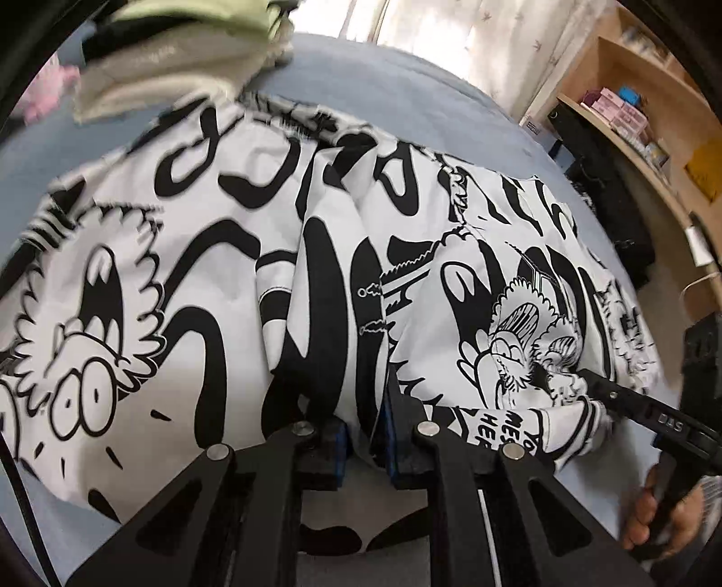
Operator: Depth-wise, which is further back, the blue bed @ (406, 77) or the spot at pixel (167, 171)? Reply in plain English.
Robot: Given the blue bed @ (406, 77) and the spot at pixel (167, 171), the farther one from the lens is the blue bed @ (406, 77).
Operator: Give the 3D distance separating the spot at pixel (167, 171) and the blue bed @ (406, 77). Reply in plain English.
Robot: A straight line from the spot at pixel (167, 171) to the blue bed @ (406, 77) would be 70.7 centimeters long.
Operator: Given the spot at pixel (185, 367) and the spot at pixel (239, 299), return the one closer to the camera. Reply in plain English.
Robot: The nearer to the camera, of the spot at pixel (185, 367) and the spot at pixel (239, 299), is the spot at pixel (185, 367).
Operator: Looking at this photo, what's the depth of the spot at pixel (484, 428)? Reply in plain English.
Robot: The depth at the spot at pixel (484, 428) is 10.3 centimeters.
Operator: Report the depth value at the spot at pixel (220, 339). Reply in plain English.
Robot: From the lens, the spot at pixel (220, 339) is about 10.4 centimeters away.
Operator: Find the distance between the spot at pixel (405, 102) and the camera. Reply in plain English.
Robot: From the viewpoint of this photo, the spot at pixel (405, 102) is 40.1 centimeters away.
